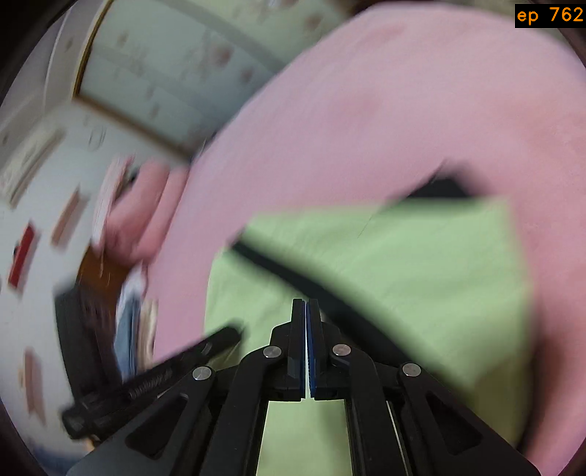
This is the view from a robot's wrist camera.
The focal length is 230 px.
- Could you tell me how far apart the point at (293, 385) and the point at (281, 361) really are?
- 12 mm
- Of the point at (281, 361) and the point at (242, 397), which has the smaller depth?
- The point at (242, 397)
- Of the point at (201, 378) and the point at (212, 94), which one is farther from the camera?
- The point at (212, 94)
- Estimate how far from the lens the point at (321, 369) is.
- 70 mm
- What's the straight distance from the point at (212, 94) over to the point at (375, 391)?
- 2332 mm
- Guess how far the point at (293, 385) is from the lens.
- 63 mm
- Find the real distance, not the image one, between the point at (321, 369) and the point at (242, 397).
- 30 mm
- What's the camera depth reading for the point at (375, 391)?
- 52 mm
